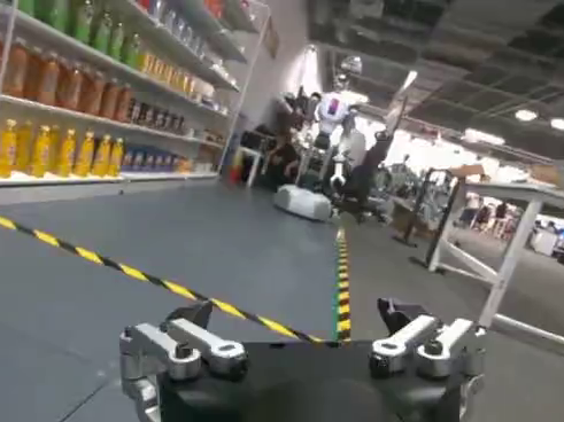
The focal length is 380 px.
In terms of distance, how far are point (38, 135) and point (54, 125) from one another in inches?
4.59

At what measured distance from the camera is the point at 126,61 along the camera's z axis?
6.422ft

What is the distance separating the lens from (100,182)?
2094mm

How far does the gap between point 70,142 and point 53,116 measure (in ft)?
0.48

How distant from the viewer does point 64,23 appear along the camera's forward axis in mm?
1463

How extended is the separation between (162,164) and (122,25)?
117.7 centimetres

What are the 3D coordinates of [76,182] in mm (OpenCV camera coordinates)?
(-1048, -142, 1887)

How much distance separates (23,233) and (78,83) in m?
0.81

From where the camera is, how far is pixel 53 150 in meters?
1.73

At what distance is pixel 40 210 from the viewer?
1555 millimetres

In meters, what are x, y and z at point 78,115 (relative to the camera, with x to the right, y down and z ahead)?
(-0.960, -0.451, 1.749)

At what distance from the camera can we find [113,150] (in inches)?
84.97

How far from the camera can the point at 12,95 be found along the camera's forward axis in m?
1.38

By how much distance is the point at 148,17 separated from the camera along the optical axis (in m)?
1.83

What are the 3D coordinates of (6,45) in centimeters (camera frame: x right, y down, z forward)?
(-93.3, -56.0, 124.9)

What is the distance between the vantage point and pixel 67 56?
161.9 cm
